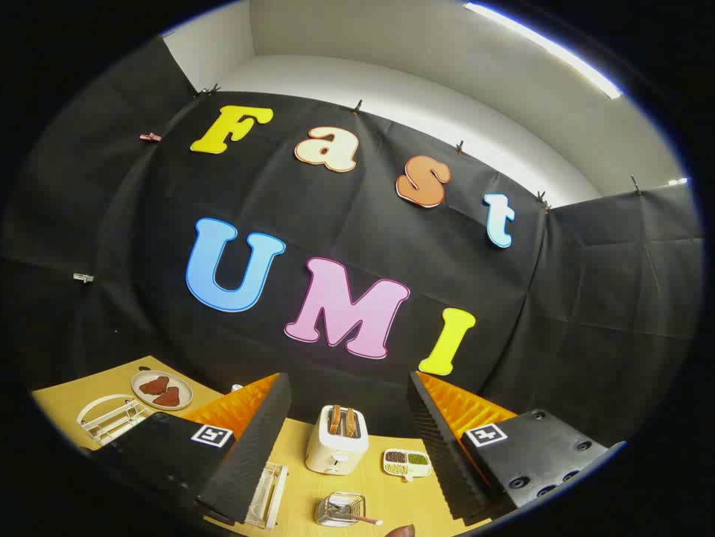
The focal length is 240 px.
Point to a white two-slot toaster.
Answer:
(337,441)

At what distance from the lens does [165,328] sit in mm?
668

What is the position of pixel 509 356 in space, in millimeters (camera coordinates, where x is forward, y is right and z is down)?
(887, 694, 451)

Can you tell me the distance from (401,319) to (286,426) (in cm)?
56.9

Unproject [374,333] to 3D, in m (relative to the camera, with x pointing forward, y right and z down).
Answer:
(0.789, 0.057, 0.249)

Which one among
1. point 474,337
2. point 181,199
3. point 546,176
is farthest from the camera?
point 546,176

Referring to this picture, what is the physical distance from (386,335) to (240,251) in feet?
1.93

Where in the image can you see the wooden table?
(392,500)

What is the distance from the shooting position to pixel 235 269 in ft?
2.40

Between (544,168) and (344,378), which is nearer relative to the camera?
(344,378)

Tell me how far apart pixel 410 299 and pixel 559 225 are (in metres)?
0.98

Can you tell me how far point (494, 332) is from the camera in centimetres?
88.4

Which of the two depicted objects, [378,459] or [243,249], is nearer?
[378,459]

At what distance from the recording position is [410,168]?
874 millimetres

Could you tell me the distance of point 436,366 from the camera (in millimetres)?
830

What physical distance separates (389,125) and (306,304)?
0.90 metres

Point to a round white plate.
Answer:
(161, 390)

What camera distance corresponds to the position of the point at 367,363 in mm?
775

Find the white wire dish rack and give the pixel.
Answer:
[109, 418]

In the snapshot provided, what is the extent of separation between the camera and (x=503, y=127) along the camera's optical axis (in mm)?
1011

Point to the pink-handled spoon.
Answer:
[355, 517]

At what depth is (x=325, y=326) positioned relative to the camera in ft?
2.50
